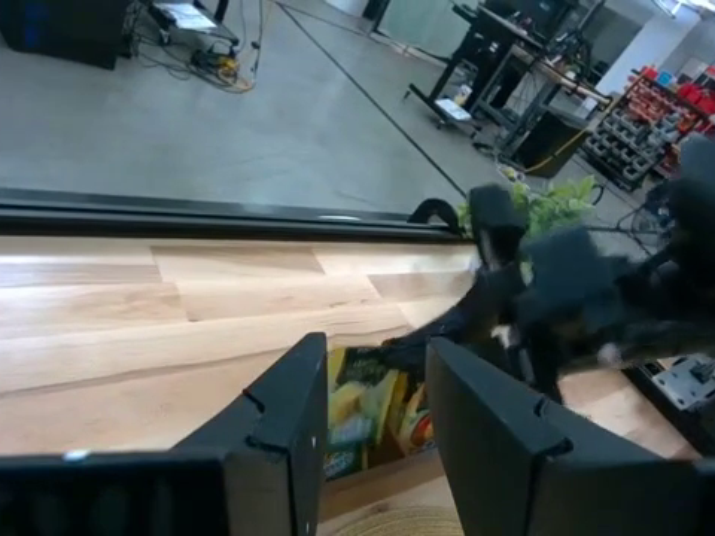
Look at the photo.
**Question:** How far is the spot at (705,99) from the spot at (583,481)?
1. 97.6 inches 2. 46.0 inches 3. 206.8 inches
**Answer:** 3.

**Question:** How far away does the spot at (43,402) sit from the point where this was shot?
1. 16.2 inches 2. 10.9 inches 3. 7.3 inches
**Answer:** 2.

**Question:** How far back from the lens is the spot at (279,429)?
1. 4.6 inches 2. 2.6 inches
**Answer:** 2.

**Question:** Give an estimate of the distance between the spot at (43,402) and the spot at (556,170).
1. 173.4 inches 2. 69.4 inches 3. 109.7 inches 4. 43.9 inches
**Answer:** 1.

